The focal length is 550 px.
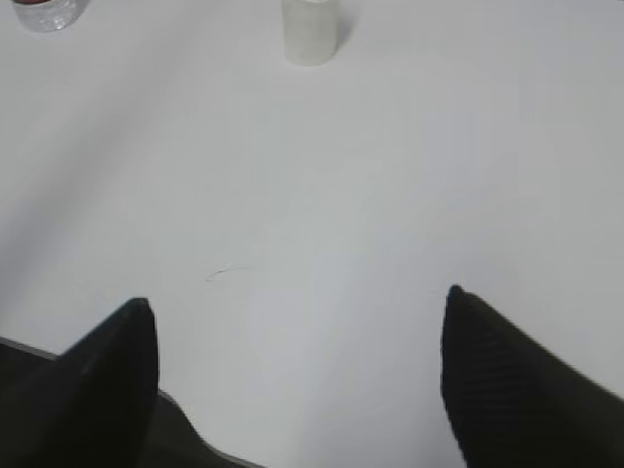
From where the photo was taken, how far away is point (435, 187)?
47.0cm

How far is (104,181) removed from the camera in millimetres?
472

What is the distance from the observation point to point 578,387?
84mm

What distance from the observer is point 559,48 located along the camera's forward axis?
577 millimetres

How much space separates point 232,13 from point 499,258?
1.309 feet

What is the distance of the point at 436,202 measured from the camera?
1.510ft

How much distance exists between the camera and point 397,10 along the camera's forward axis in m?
0.618

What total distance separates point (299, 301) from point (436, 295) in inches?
3.99

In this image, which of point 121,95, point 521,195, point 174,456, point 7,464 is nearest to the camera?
point 7,464

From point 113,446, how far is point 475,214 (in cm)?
40.0

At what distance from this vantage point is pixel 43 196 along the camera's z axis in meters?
0.463

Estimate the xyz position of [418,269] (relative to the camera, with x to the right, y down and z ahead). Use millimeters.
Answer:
(82, 27, 423)

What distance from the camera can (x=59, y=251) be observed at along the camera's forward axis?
1.416 ft

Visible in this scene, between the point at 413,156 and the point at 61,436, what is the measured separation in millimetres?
443

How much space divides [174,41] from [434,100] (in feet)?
0.923

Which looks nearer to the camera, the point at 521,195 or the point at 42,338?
the point at 42,338

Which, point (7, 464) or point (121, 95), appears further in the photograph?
point (121, 95)

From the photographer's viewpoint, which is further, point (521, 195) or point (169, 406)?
point (521, 195)

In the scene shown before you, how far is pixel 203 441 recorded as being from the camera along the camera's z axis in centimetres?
35.2

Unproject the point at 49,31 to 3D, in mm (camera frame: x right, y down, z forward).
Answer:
(-282, -217, 586)

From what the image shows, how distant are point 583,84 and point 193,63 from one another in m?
0.391

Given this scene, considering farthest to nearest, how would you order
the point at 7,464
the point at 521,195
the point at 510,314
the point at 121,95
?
1. the point at 121,95
2. the point at 521,195
3. the point at 510,314
4. the point at 7,464

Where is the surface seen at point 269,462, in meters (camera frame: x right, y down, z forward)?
(-0.026, 0.140, 0.343)
